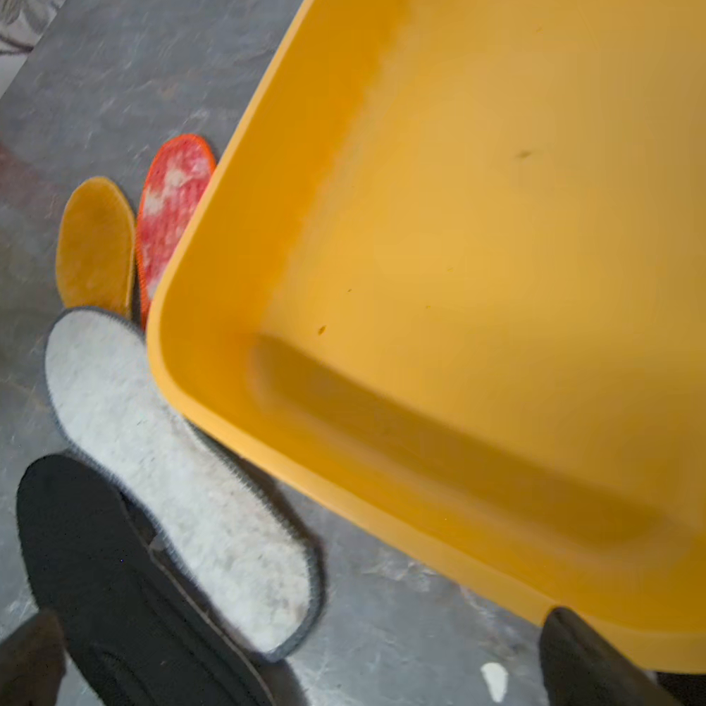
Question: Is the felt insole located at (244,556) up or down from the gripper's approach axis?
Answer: down

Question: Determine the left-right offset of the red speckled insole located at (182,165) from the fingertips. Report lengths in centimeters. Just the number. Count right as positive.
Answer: -8.8

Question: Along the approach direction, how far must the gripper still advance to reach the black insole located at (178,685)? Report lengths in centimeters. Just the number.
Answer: 8.3

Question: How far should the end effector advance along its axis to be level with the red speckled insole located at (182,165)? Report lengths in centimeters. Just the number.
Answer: 33.0

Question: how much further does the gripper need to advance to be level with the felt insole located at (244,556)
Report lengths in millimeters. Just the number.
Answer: 114

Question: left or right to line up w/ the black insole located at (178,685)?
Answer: left

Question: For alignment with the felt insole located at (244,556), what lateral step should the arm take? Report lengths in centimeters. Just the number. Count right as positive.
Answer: -2.6

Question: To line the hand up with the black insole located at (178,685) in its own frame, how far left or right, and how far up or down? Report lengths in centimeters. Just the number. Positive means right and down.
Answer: (-5.8, 14.7)

